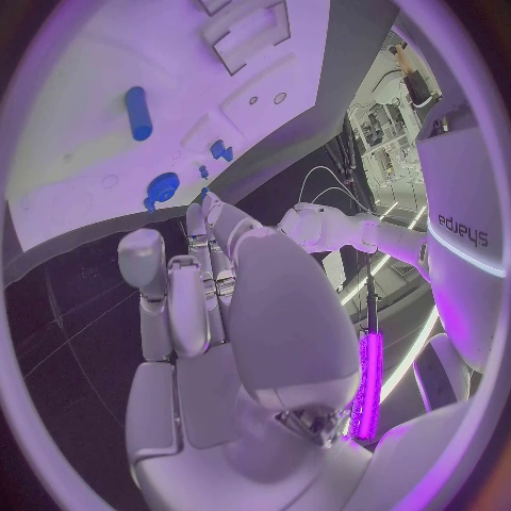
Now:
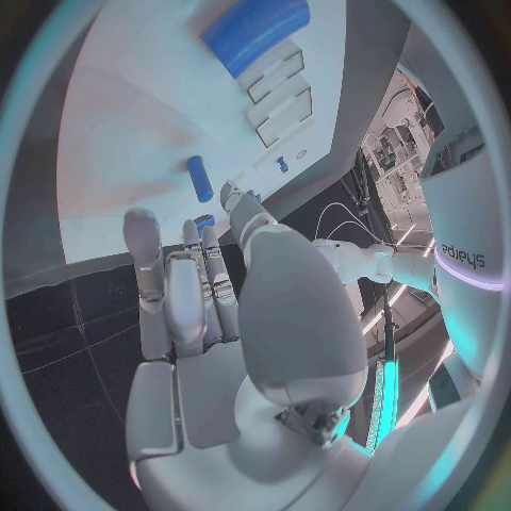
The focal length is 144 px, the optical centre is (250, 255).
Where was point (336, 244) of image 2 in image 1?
[321, 208]
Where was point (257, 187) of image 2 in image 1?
[227, 137]
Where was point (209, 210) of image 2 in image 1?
[170, 167]
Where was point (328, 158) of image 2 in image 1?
[312, 113]
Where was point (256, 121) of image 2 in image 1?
[213, 37]
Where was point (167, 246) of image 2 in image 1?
[129, 214]
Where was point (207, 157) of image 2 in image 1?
[154, 92]
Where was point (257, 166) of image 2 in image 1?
[224, 108]
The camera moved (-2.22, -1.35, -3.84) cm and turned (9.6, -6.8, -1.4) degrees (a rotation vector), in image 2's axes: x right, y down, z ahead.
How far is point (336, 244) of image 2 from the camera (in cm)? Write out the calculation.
In image 1: (321, 208)
Lens distortion: too large to triangulate
Estimated depth ≈ 37.3 cm
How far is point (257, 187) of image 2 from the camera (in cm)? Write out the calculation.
In image 1: (227, 137)
Lens distortion: too large to triangulate
Estimated depth ≈ 27.9 cm
